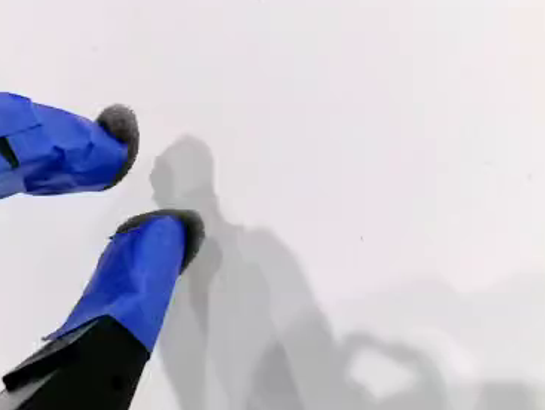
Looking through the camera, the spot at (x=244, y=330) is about 5.8 inches away.
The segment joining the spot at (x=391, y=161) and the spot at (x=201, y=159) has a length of 1.7 inches.
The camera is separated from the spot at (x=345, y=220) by 5.3 inches.
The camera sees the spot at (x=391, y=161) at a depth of 5.2 inches.
